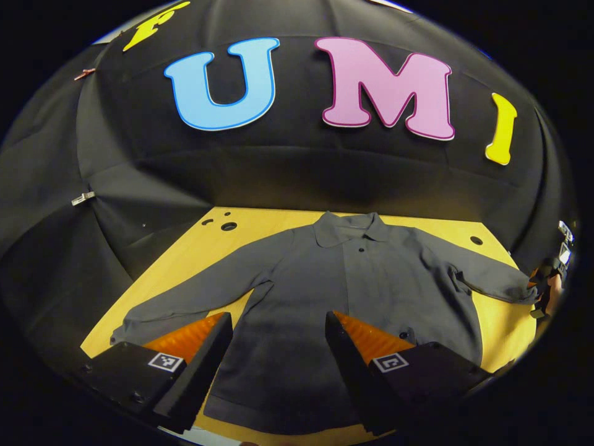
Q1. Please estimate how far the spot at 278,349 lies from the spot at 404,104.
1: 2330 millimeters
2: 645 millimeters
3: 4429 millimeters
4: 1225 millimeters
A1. 2

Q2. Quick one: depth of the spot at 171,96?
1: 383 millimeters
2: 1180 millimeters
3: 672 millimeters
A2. 1

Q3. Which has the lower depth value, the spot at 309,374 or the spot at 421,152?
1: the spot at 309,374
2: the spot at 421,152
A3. 1

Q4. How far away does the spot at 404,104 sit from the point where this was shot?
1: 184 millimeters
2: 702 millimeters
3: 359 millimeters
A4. 3

